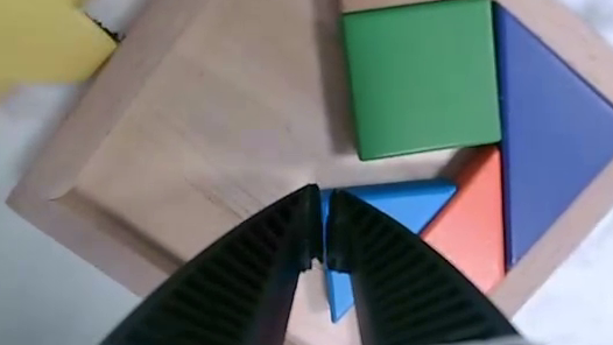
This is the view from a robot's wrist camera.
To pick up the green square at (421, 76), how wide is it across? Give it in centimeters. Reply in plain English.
It measures about 3.5 cm.
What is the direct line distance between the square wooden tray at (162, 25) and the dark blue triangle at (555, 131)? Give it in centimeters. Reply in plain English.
I'd say 9.7 cm.
